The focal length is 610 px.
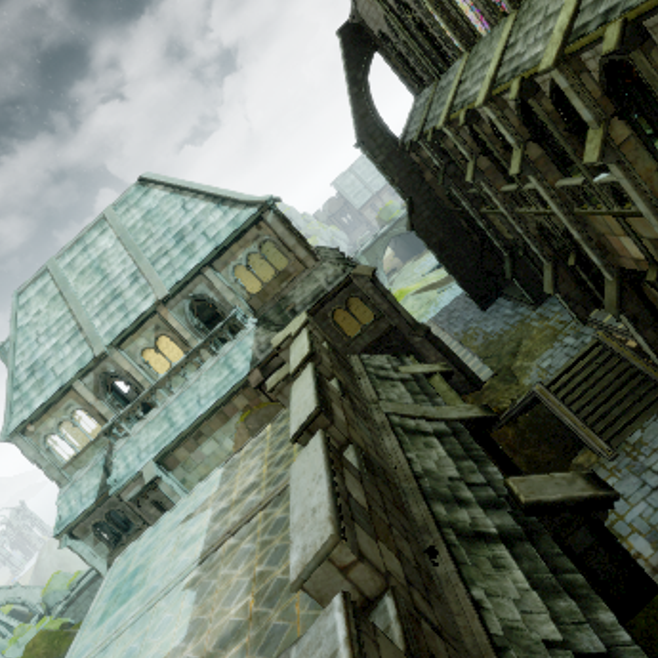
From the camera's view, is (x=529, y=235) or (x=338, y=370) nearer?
(x=338, y=370)

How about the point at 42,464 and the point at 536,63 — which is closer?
the point at 536,63

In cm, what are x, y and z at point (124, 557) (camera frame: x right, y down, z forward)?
(-584, 656, 1812)

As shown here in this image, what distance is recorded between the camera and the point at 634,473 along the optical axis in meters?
22.9

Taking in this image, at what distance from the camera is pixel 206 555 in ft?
43.1

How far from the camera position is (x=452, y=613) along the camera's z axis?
669 cm

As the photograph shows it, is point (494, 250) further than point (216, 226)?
Yes

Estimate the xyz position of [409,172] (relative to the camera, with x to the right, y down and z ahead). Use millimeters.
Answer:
(5295, -10293, 39401)

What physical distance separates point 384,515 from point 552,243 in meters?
24.1

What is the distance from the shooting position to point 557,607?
7.05 metres

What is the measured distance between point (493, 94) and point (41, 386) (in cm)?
2715

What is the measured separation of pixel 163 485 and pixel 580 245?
22.4 meters

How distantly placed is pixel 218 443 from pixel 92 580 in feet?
116

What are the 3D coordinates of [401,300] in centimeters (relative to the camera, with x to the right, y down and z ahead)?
(685, -276, 5668)

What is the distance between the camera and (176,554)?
48.9 feet

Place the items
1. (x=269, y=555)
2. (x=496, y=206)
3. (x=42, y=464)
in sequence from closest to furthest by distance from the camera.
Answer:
(x=269, y=555) → (x=496, y=206) → (x=42, y=464)

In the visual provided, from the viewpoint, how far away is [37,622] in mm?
61590

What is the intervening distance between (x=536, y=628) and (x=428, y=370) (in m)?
10.6

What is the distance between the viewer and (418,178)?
130 ft

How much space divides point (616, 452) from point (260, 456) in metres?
15.7

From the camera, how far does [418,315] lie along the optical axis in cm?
5190

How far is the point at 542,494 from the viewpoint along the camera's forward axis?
29.8 ft

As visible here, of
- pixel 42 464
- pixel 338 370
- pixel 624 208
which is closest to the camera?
pixel 338 370
